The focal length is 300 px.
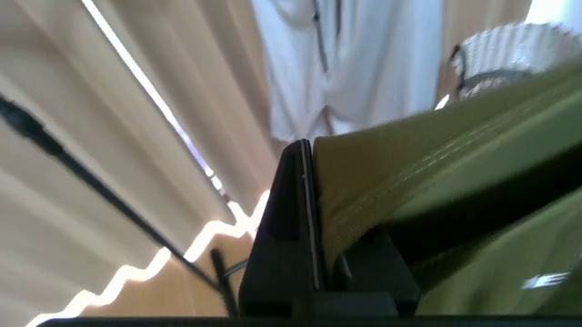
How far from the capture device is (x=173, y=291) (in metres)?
1.084

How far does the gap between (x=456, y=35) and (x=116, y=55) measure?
1058mm

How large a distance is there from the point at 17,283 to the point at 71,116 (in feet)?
2.150

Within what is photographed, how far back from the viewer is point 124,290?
44.47 inches

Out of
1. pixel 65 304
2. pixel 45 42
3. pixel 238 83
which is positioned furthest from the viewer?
pixel 65 304

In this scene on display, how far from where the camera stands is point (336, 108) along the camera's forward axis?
644 millimetres

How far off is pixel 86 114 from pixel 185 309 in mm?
704

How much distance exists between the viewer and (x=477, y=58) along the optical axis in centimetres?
91.0

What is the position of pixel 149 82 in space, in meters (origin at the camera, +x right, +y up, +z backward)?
(-0.377, 0.224, -0.807)

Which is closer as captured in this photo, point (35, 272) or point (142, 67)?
point (142, 67)

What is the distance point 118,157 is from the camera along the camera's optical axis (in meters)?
0.903

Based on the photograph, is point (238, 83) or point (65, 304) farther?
point (65, 304)

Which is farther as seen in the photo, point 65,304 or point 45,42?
point 65,304

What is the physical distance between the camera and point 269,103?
3.204 ft

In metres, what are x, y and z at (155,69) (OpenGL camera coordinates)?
(-0.356, 0.253, -0.792)

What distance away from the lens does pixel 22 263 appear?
3.152 feet

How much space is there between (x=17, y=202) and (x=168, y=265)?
0.516 m

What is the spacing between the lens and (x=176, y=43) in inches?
30.34

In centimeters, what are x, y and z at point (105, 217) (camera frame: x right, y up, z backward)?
(-62.8, -18.1, -101.7)

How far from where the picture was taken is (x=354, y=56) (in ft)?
1.639

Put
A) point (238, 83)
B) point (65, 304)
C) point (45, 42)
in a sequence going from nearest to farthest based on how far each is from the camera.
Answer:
1. point (45, 42)
2. point (238, 83)
3. point (65, 304)

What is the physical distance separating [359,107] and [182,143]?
614 millimetres

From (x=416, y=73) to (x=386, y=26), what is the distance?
77mm
